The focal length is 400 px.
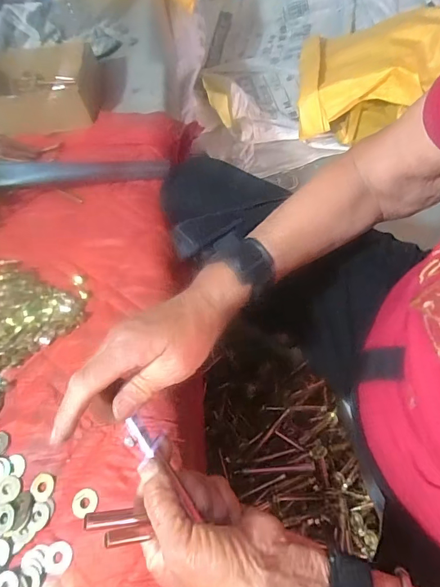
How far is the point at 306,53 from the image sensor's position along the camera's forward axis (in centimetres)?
116.4

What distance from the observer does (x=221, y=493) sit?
0.30 m

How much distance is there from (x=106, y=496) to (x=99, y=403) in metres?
0.12

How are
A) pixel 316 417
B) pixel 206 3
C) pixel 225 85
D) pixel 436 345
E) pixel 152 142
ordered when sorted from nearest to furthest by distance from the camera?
pixel 436 345 → pixel 152 142 → pixel 316 417 → pixel 225 85 → pixel 206 3

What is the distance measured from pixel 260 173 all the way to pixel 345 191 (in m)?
0.82

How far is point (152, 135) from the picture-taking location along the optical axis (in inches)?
23.12

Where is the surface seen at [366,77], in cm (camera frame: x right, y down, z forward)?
(37.6, -55.7, 99.0)

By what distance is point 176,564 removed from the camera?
25.4 cm

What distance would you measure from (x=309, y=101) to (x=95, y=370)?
38.98 inches

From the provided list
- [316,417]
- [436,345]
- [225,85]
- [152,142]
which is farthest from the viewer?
[225,85]

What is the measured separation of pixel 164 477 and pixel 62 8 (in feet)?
2.86

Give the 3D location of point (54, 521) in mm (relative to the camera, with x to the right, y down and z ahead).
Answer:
(-143, 196, 368)

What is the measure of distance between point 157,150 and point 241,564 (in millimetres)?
504

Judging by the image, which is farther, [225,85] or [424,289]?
[225,85]

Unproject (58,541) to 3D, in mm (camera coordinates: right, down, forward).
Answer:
(-137, 208, 360)

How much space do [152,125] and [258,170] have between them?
58.6 cm

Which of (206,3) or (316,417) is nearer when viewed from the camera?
(316,417)

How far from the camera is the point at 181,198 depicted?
0.50 meters

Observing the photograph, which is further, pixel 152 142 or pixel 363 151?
pixel 152 142

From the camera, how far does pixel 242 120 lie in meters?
1.16

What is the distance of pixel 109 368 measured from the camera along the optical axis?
283 millimetres

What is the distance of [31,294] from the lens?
1.547ft

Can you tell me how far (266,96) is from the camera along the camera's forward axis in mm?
1252
